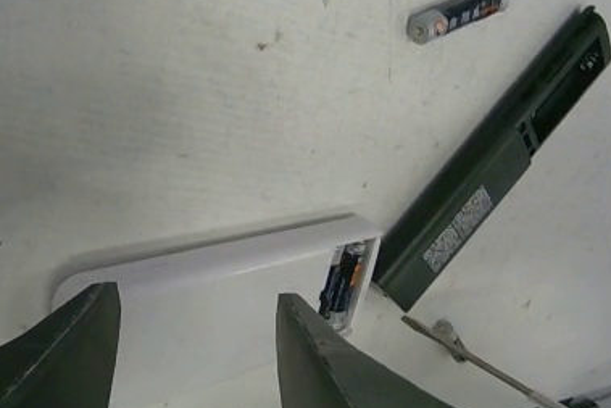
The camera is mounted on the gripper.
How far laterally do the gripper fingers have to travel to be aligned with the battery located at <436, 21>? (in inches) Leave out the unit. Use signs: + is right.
3.1
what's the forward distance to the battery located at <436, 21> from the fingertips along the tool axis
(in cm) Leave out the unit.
11.1
